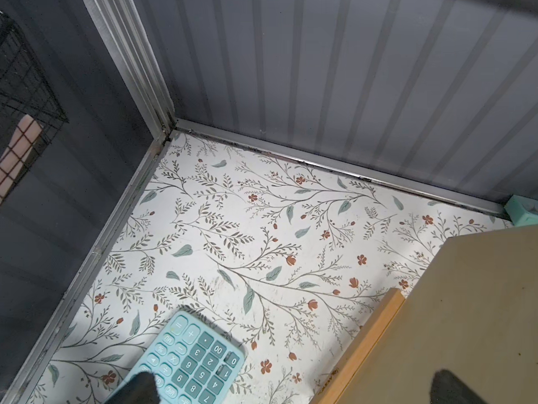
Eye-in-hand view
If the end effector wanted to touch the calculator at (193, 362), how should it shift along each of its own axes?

5.1 inches left, 9.2 inches down, 7.6 inches forward

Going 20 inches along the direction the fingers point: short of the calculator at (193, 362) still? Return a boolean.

False

